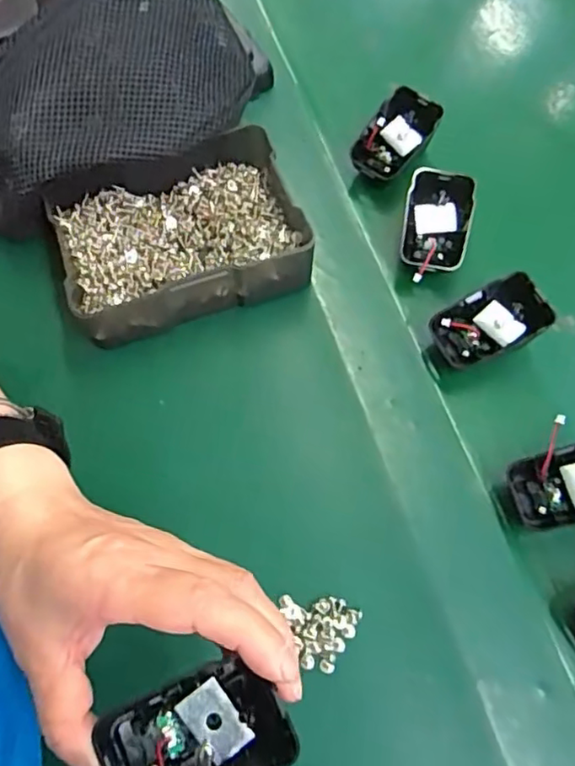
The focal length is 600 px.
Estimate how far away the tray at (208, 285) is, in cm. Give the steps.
Edge pixels: (63, 297), (310, 224)
Actual size ≈ 17.9 cm
Size in pixels = sqrt((310 - 63)^2 + (297 - 224)^2) = 258 px
Distance = focal length * actual size / size in pixels = 600 * 17.9 / 258 = 41.6 cm
